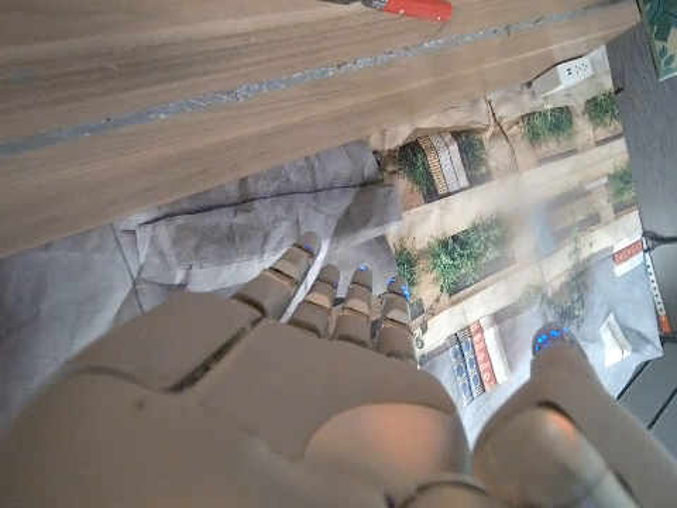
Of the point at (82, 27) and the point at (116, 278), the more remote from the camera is the point at (116, 278).
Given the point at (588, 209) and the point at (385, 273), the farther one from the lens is the point at (588, 209).
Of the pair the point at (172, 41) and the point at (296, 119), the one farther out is the point at (296, 119).
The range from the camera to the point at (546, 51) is 0.558 metres.
